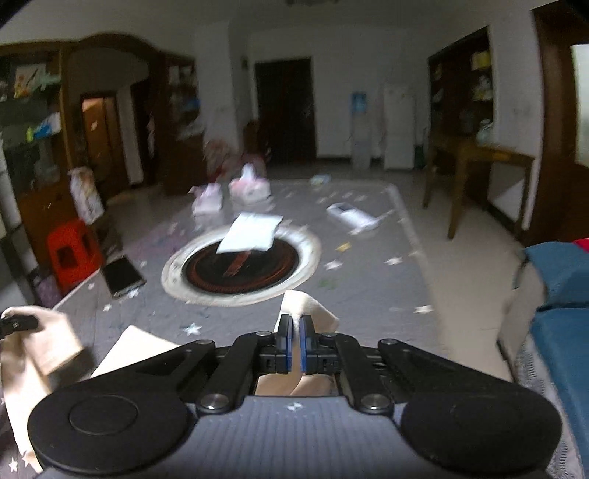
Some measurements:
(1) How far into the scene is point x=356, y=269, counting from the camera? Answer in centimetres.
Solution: 47.0cm
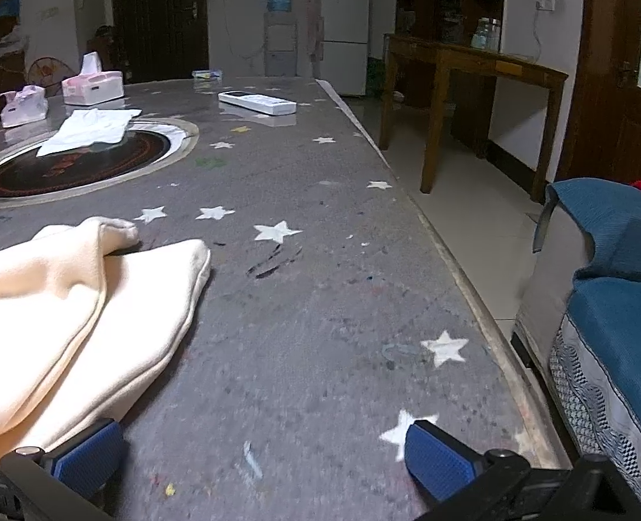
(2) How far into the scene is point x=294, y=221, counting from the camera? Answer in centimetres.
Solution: 30.4cm
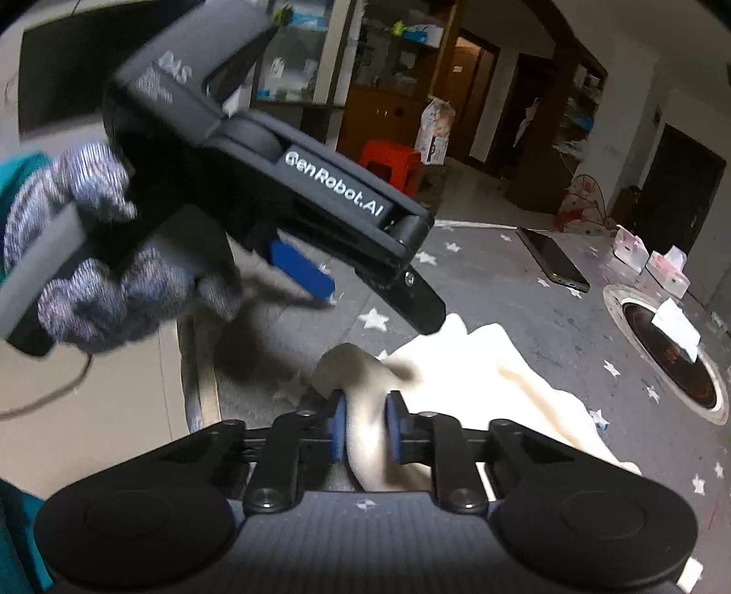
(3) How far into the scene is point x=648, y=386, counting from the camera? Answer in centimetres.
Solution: 27.2cm
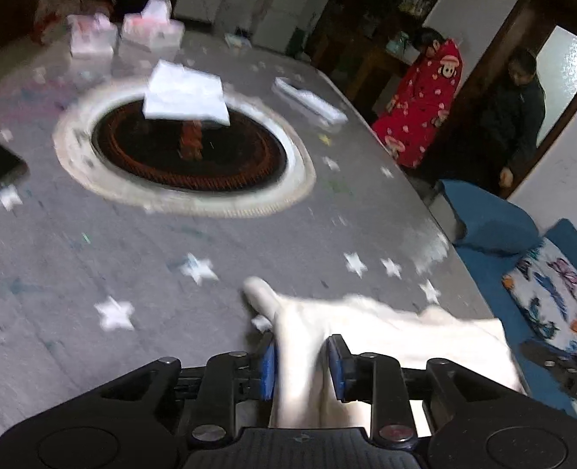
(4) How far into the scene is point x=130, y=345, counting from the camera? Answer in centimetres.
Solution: 16.1cm
